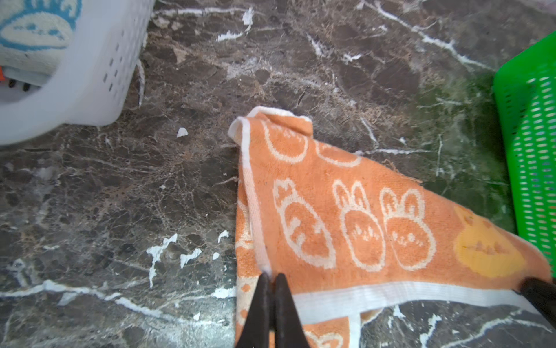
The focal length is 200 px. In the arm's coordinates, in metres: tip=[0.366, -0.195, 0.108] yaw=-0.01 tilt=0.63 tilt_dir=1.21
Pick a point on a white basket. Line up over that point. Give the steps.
White basket: pixel (82, 97)
Going straight down, the gripper lands at: (245, 245)
Error right in the picture ≈ -0.083 m
Error up in the picture ≈ 0.081 m
Picture right, in the arm's axes = (cos(yaw), sin(yaw)) = (cos(-0.01), sin(-0.01)) = (1.000, -0.010)
Picture up, in the arm's axes = (-sin(yaw), cos(yaw)) = (0.010, 1.000)
Move = error right × picture right + error up × picture up = -0.083 × (1.000, -0.010) + 0.081 × (0.010, 1.000) = (-0.082, 0.082) m
New position = tip + move = (0.366, -0.195) + (-0.082, 0.082) = (0.284, -0.113) m
Length of the move = √((-0.082)² + 0.082²) = 0.116 m
Lined up already (within 0.02 m)? 0.116 ≥ 0.02, so no
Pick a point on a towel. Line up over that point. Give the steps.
Towel: pixel (369, 243)
Going straight down, the gripper lands at: (245, 245)
Error right in the picture ≈ 0.090 m
Error up in the picture ≈ 0.007 m
Picture right, in the arm's axes = (cos(yaw), sin(yaw)) = (cos(-0.01), sin(-0.01)) = (1.000, -0.010)
Picture up, in the arm's axes = (-sin(yaw), cos(yaw)) = (0.010, 1.000)
Move = error right × picture right + error up × picture up = 0.090 × (1.000, -0.010) + 0.007 × (0.010, 1.000) = (0.090, 0.006) m
New position = tip + move = (0.366, -0.195) + (0.090, 0.006) = (0.456, -0.189) m
Length of the move = √(0.090² + 0.006²) = 0.090 m
Lined up already (within 0.02 m)? 0.090 ≥ 0.02, so no
